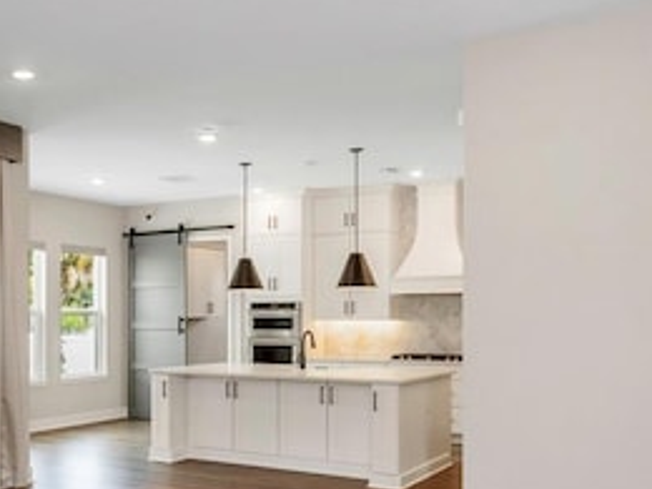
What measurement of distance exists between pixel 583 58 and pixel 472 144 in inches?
25.0

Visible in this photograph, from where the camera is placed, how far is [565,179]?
14.2 ft

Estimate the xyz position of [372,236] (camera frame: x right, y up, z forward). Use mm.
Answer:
(459, 71, 9385)

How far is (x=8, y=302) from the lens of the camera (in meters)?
6.12

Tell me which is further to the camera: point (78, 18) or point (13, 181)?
point (13, 181)

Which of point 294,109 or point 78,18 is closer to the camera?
point 78,18

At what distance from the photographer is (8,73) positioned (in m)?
4.84

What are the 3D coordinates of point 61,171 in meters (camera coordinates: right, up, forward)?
(-2.58, 0.71, 8.03)

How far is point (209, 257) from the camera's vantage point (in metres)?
10.2

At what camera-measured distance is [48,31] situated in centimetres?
412

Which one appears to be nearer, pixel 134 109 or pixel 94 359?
pixel 134 109

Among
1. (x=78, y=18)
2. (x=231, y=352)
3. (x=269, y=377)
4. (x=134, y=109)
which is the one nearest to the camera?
(x=78, y=18)

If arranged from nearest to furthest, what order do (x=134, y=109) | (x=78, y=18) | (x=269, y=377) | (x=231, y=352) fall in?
(x=78, y=18), (x=134, y=109), (x=269, y=377), (x=231, y=352)

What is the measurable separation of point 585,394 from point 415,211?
5413mm

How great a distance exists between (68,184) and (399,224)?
141 inches

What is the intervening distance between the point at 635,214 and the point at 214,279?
21.6 ft

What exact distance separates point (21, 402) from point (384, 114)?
11.2 ft

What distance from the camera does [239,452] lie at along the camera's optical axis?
7.18 m

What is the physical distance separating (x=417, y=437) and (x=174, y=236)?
4.47m

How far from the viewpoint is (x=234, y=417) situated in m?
7.23

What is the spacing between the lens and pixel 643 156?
13.8ft

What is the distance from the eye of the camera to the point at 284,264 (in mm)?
9660

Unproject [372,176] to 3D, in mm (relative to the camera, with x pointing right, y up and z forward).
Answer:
(430, 677, 8852)
